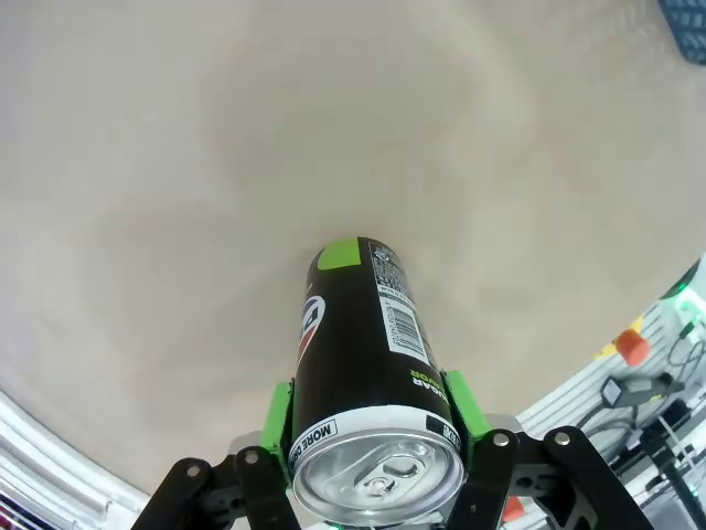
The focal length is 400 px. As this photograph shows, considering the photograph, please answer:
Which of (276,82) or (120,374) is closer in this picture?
(276,82)

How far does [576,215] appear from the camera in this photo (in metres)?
0.24

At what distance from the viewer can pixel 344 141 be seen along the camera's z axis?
20.6 centimetres

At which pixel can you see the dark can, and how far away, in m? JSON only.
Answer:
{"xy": [359, 377], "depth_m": 0.123}

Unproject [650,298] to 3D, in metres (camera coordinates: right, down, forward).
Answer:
(0.263, 0.012, 0.296)

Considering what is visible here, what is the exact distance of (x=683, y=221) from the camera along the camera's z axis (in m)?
0.26

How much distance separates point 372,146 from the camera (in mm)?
209

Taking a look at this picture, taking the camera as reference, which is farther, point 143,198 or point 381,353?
point 143,198

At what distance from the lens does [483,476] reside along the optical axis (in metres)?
0.09

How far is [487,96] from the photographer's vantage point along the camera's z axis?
20.1 cm

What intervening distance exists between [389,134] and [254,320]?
143mm

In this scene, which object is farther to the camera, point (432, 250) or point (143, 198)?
point (432, 250)

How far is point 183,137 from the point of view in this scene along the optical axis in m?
0.19

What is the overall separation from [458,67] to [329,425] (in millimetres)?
190

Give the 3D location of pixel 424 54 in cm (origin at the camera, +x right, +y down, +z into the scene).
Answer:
(3.4, -12.3, 18.7)

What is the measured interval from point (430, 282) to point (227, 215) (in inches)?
5.23

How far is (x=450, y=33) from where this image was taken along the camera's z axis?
18.2 cm

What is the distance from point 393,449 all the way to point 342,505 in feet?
0.10
